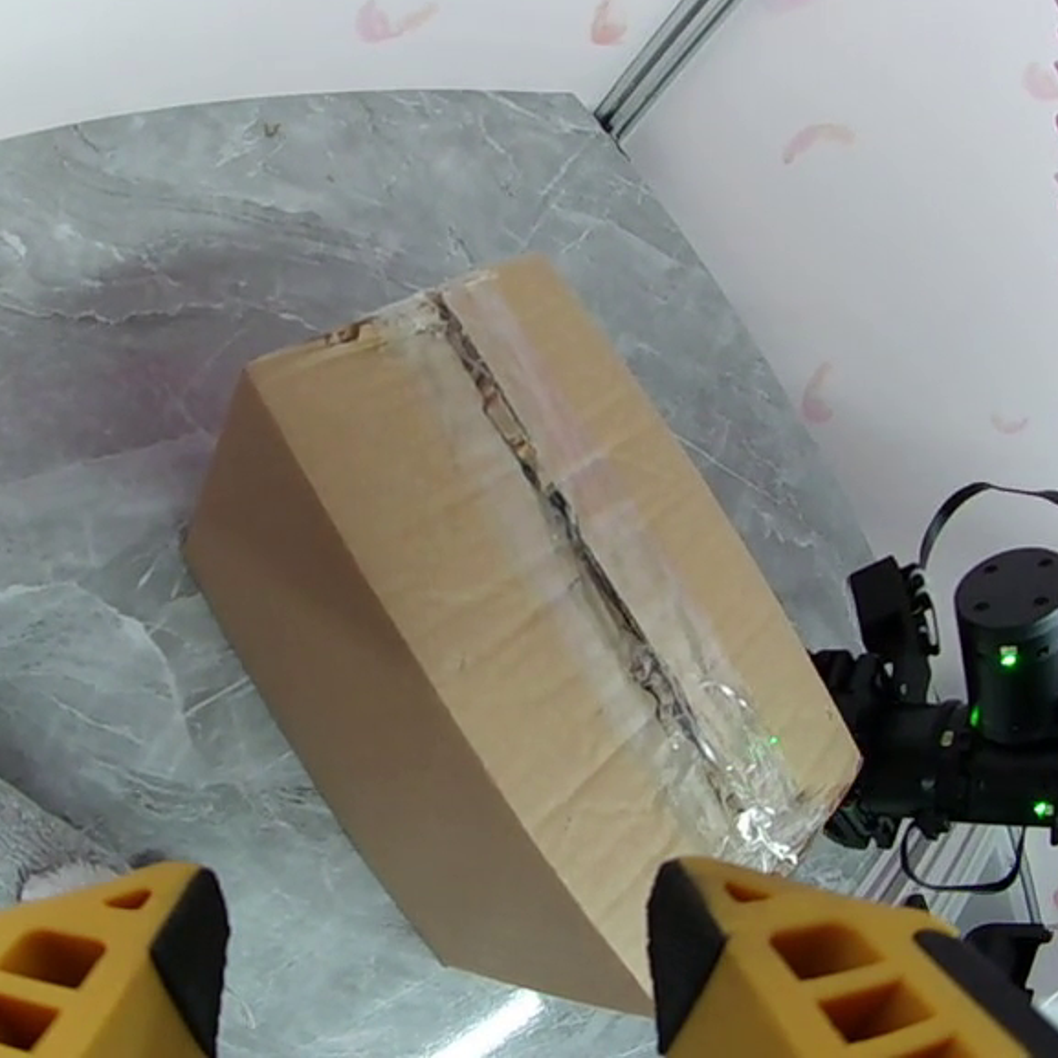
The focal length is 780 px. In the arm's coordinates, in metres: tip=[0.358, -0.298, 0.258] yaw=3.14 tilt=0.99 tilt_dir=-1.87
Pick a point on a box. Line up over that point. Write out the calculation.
Box: at (516, 642)
Spot straight below the gripper: (207, 861)
Error right in the picture ~ 0.059 m
Error up in the picture ~ 0.065 m
Picture right, in the arm's axes = (cos(yaw), sin(yaw)) = (cos(3.14), sin(3.14)) = (-1.000, 0.002)
Picture up, in the arm's axes = (-sin(yaw), cos(yaw)) = (-0.002, -1.000)
Move = error right * picture right + error up * picture up = 0.059 * (-1.000, 0.002) + 0.065 * (-0.002, -1.000) = (-0.059, -0.065) m
New position = tip + move = (0.358, -0.298) + (-0.059, -0.065) = (0.299, -0.363) m
Distance to move = sqrt((-0.059)**2 + (-0.065)**2) = 0.088 m
Lined up before the move (within 0.02 m)? 0.088 >= 0.02, so no
